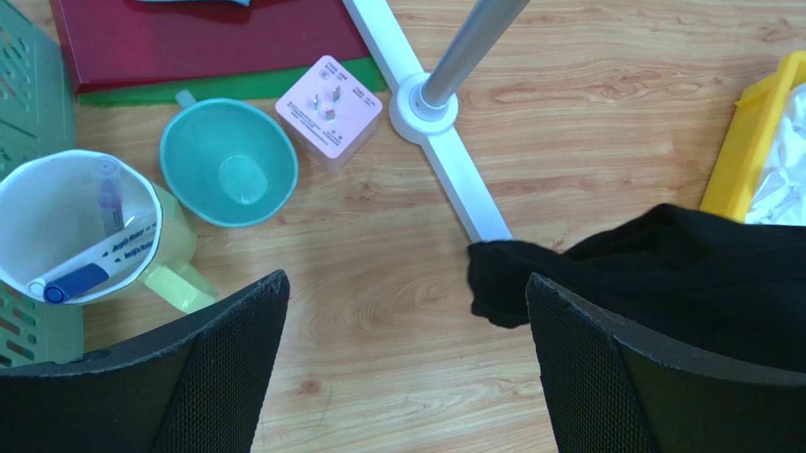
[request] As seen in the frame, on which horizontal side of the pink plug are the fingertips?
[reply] right
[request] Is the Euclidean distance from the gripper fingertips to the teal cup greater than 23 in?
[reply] no
